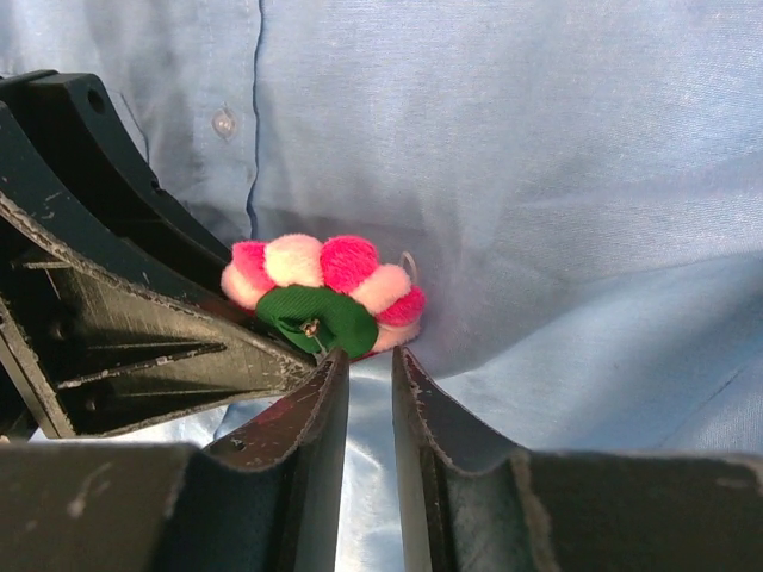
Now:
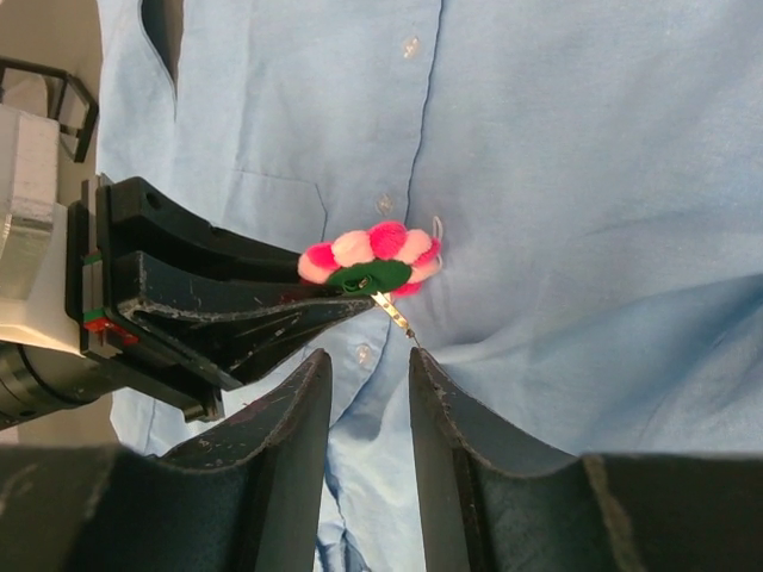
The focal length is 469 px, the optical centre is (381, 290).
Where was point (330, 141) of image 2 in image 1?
[154, 44]
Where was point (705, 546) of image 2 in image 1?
on the gripper
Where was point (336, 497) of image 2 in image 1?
hidden
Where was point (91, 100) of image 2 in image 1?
out of view
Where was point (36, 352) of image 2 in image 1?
out of view
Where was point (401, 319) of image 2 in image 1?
moved
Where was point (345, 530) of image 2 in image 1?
hidden
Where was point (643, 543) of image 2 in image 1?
on the gripper
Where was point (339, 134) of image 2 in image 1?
[164, 33]
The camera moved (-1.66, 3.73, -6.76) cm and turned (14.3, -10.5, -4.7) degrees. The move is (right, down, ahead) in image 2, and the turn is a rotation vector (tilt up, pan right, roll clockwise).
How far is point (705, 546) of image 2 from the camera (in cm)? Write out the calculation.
Same point in image 1: it moves with the camera, so can't triangulate
Estimated depth ~ 3.0 cm
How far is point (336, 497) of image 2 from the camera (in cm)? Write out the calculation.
Same point in image 1: hidden, so can't triangulate
Estimated depth ~ 27.0 cm
